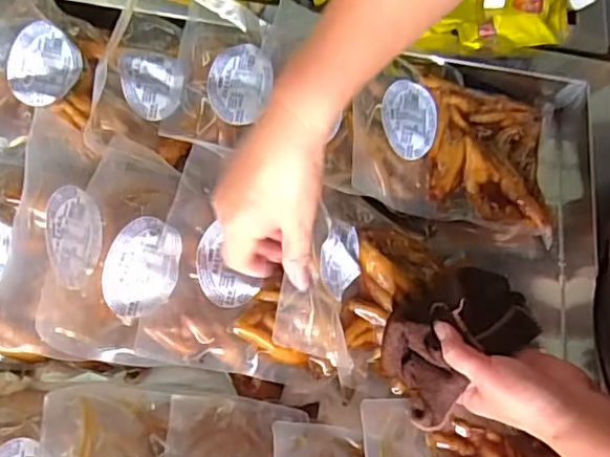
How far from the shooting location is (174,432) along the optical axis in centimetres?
46.3

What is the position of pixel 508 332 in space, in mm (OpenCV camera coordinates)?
(167, 86, 506)

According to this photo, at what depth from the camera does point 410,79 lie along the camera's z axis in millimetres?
606

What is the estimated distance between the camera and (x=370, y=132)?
56.0cm

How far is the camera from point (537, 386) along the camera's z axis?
1.444ft

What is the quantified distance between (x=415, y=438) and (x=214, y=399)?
0.168m

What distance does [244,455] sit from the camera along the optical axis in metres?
0.481

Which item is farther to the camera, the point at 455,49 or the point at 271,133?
the point at 455,49

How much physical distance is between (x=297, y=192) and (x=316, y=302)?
5.59 inches

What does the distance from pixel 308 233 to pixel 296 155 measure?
58mm

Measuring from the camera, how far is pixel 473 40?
63.3 centimetres

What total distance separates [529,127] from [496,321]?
0.240m

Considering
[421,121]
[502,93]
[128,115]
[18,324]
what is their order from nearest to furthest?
[18,324] < [128,115] < [421,121] < [502,93]

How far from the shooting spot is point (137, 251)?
470 mm

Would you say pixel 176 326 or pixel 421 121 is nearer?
pixel 176 326

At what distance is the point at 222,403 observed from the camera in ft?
1.596

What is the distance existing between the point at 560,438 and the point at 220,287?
268mm

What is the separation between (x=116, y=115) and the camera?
0.527m

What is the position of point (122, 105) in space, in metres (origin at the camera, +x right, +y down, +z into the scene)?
(-0.157, -0.106, 0.529)

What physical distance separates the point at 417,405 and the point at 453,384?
0.037 meters

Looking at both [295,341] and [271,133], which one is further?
[295,341]

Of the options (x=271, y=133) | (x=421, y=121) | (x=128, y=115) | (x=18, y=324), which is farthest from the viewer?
(x=421, y=121)

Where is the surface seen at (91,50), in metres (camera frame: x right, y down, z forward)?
(-0.196, -0.163, 0.566)
